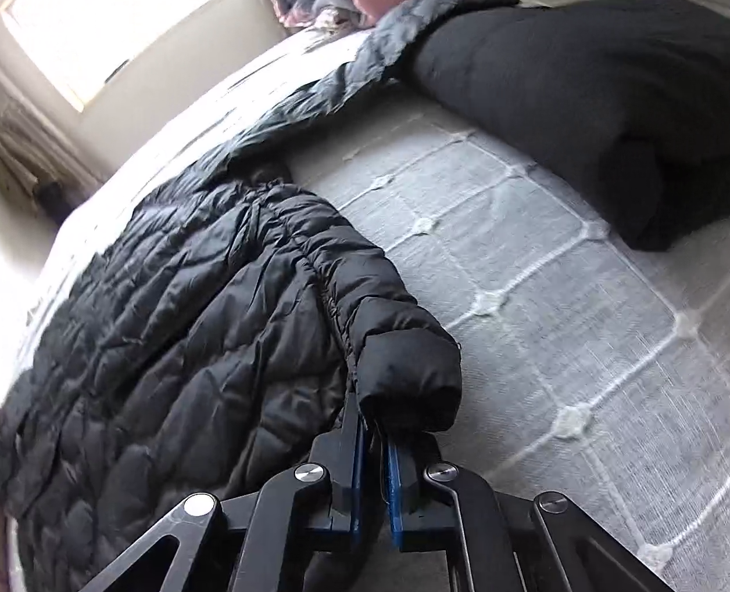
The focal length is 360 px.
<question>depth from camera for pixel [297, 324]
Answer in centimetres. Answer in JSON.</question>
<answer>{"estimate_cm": 17}</answer>
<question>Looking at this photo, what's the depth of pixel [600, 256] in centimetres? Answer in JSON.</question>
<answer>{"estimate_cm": 14}</answer>
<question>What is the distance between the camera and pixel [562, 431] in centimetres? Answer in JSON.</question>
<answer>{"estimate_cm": 11}</answer>
